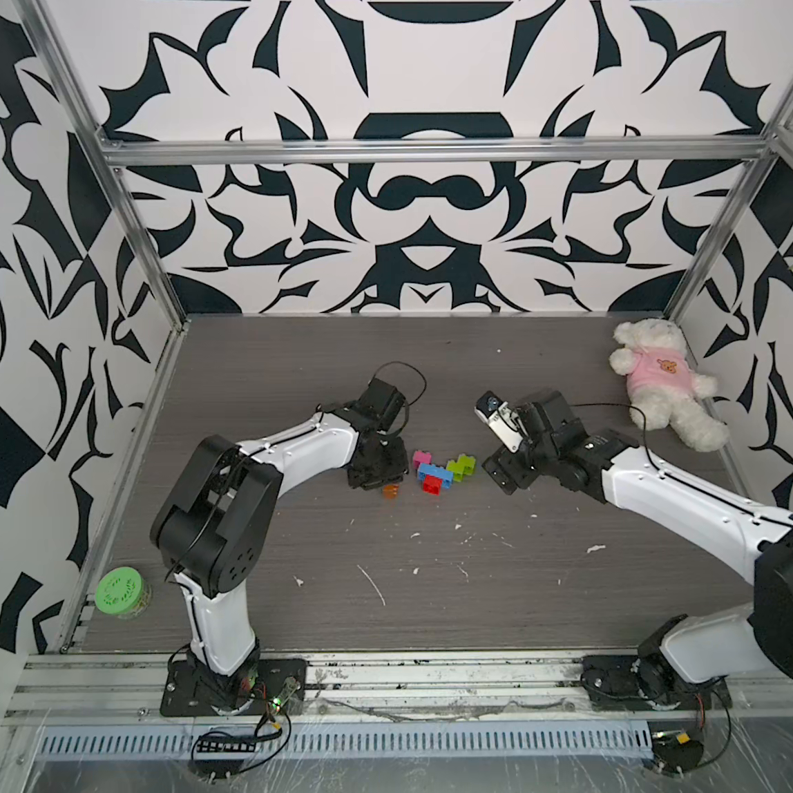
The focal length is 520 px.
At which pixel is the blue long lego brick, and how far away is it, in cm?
(447, 476), 93.8 cm
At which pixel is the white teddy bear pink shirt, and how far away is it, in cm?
(650, 354), 104.3 cm
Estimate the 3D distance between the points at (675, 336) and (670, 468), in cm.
57.6
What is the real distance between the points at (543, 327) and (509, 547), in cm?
53.7
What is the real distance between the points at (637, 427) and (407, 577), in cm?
48.7
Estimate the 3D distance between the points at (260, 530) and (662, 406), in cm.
72.8
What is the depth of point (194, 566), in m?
0.49
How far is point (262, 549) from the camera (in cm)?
53.4
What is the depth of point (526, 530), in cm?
90.9
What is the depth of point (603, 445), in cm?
63.1
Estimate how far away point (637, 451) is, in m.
0.60
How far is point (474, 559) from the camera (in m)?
0.88
